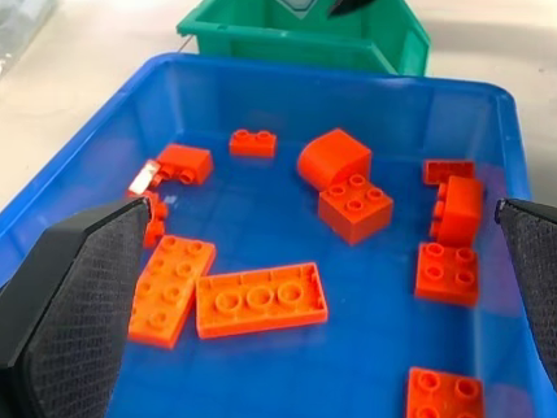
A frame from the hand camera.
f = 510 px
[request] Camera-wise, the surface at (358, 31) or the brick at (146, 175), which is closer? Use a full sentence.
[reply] Depth-wise, of the surface at (358, 31) and the brick at (146, 175), the nearer is the brick at (146, 175).
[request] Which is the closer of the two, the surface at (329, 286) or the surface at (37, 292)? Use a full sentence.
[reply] Between the surface at (37, 292) and the surface at (329, 286), the nearer to the camera turns out to be the surface at (37, 292).
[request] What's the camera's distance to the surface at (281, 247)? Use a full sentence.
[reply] The scene depth at the surface at (281, 247) is 281 mm.
